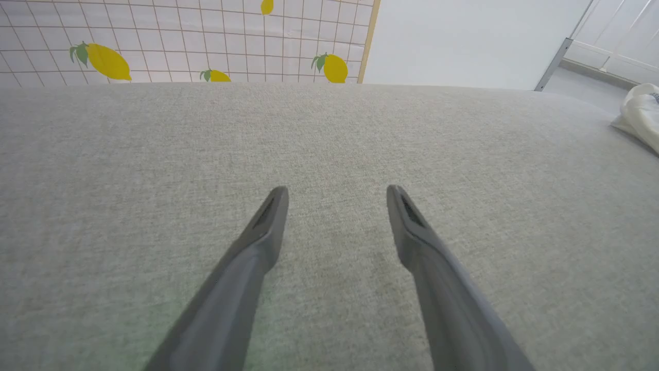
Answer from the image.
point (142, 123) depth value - 6.6 inches
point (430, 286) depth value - 2.7 inches
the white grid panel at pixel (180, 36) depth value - 23.9 inches
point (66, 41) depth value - 21.2 inches
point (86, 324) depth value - 3.1 inches
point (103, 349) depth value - 3.0 inches
